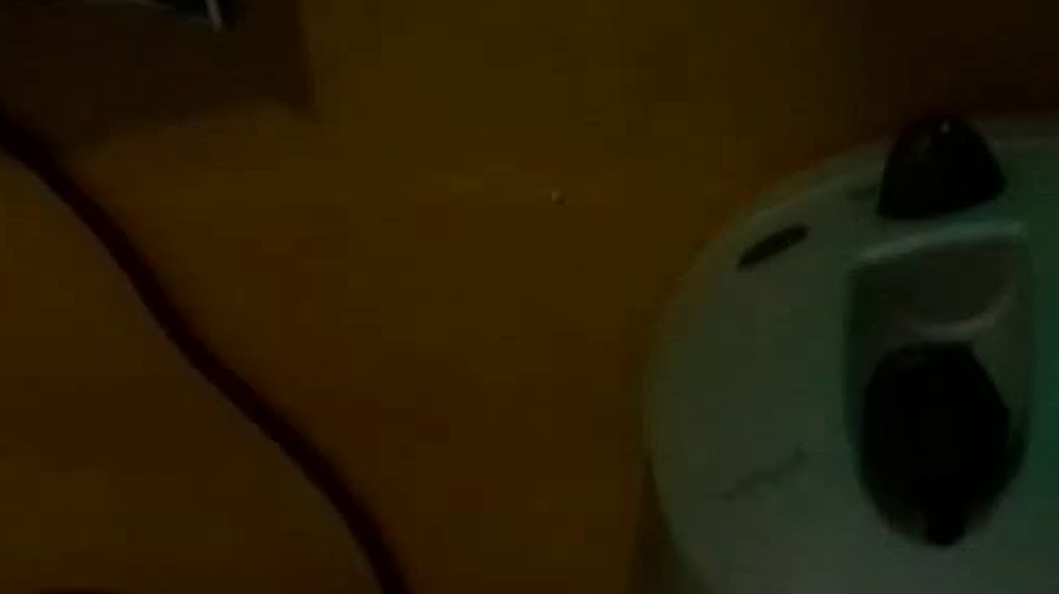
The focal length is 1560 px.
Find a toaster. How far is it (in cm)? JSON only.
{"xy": [766, 484], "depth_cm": 24.5}
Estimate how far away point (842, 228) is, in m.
0.301
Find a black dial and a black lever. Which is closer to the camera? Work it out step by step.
Black dial: pixel (938, 173), depth ≈ 29.2 cm
Black lever: pixel (938, 441), depth ≈ 22.1 cm
Compare the depths: 22.1 < 29.2
Closer to the camera: black lever
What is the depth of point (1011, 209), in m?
0.286
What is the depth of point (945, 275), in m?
0.279
